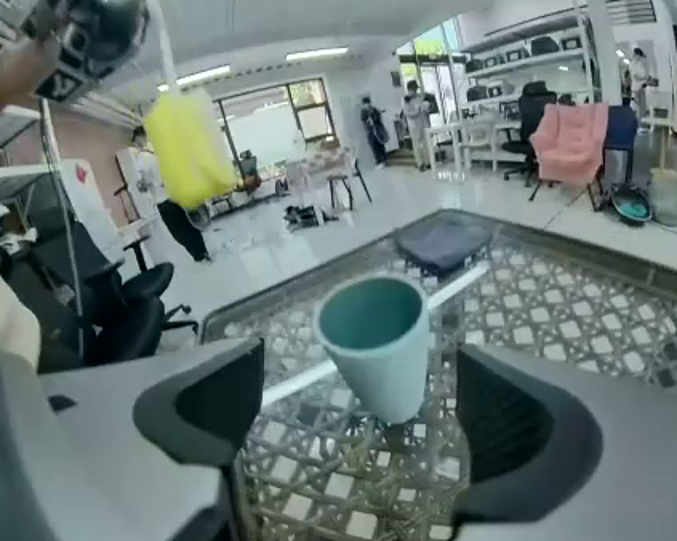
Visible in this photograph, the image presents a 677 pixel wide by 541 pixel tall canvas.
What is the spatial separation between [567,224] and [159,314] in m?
2.620

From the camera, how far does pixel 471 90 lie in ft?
8.755

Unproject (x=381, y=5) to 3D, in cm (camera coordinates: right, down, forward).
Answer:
(55.2, -388.5, 224.7)

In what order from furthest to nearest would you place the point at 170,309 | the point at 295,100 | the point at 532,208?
1. the point at 295,100
2. the point at 170,309
3. the point at 532,208

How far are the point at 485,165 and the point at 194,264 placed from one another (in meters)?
4.474

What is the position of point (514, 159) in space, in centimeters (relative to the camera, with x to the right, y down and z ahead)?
(245.7, -148.2, 261.2)

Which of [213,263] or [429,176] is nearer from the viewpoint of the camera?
[213,263]

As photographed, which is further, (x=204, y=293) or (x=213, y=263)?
(x=213, y=263)

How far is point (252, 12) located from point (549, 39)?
3.730 meters

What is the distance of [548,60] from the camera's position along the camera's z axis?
59.87 inches

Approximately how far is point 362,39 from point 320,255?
421.5cm

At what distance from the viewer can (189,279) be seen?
249.3cm

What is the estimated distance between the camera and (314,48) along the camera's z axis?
325.6 centimetres

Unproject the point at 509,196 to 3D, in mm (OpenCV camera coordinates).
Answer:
(1786, -726, 2071)

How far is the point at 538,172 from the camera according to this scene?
7.445 ft

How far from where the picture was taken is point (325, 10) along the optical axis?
7.369ft

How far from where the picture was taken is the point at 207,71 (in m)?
2.741

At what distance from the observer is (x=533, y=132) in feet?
6.552

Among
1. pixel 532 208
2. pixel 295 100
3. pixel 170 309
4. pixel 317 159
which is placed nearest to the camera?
pixel 532 208

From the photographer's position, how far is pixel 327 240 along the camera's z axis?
7.856 ft

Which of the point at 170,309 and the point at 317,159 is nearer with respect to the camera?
the point at 170,309

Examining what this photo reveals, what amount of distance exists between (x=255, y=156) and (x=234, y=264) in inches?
131.34

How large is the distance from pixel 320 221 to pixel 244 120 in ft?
12.188
